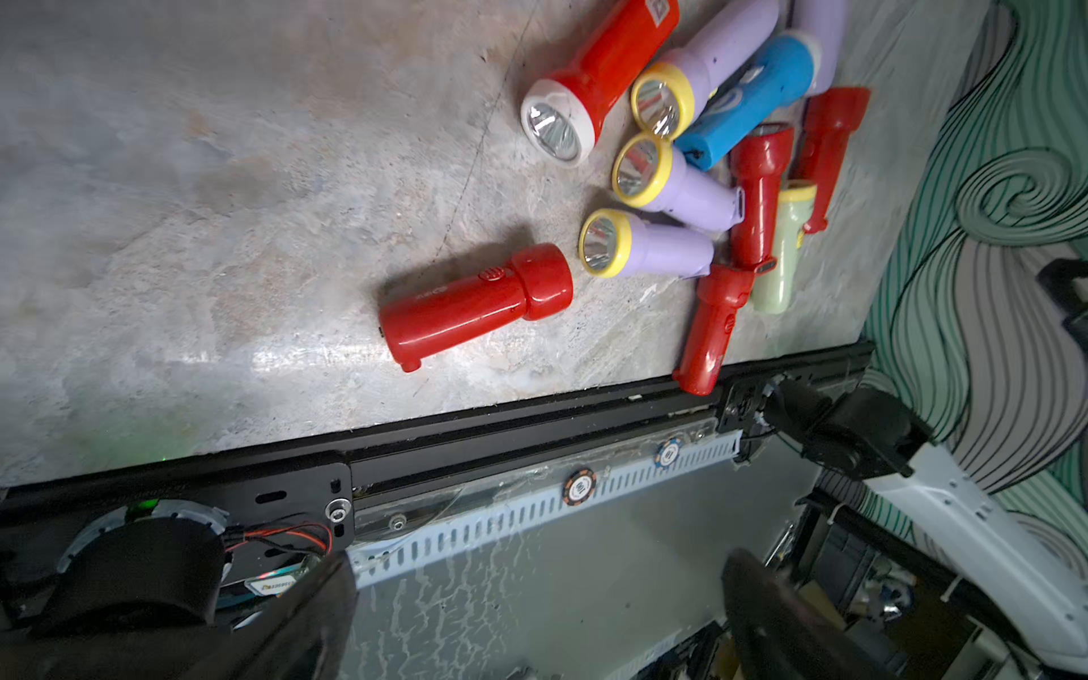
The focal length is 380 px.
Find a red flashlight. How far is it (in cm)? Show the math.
Position in the image: (428, 322)
Edge pixels: (387, 343), (569, 269)
Apparent size = sqrt((569 - 387)^2 + (343 - 269)^2) = 196 px
Real size: about 12.0 cm
Distance from the camera = focal length * real size / apparent size = 380 * 12.0 / 196 = 23.3 cm
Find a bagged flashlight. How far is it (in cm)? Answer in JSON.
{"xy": [625, 246], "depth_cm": 26.5}
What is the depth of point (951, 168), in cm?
56.9
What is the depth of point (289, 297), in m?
0.213
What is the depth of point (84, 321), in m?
0.177
